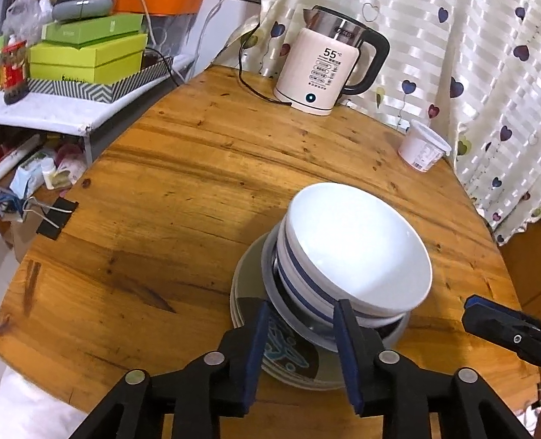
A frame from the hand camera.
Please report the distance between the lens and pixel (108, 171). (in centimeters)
approximately 27.4 cm
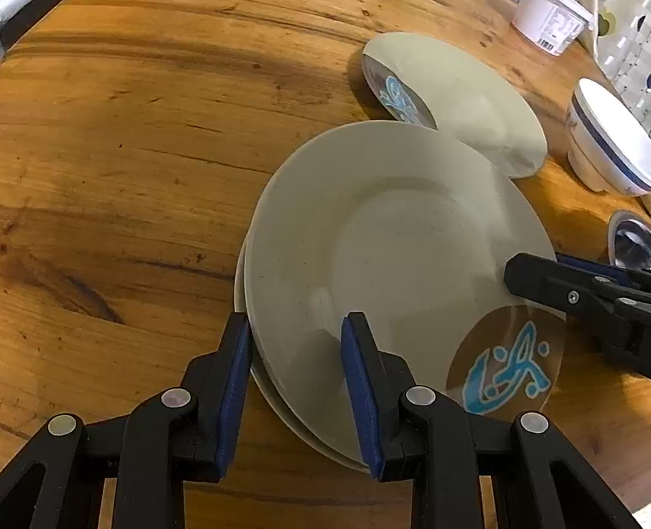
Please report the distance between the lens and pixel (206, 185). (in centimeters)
approximately 17.0 cm
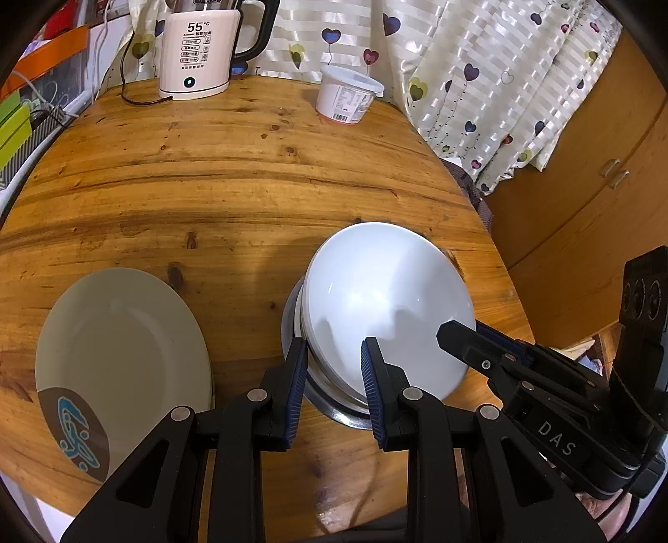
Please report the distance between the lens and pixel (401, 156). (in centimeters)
approximately 40.2 cm
